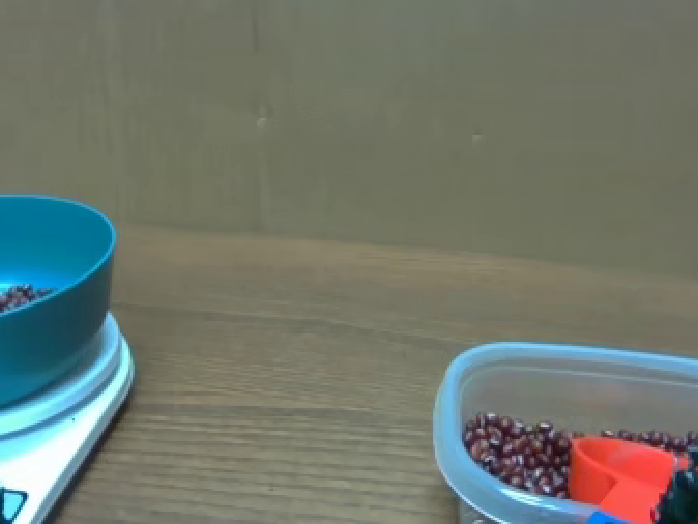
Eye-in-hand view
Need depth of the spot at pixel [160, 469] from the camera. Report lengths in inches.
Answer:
14.2 inches.
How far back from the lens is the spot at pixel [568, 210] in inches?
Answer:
23.4 inches.
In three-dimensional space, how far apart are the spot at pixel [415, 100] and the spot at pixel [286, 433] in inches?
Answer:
12.4 inches.
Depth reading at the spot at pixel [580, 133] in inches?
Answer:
22.3 inches.
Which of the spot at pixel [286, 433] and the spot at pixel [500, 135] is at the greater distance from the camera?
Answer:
The spot at pixel [500, 135].
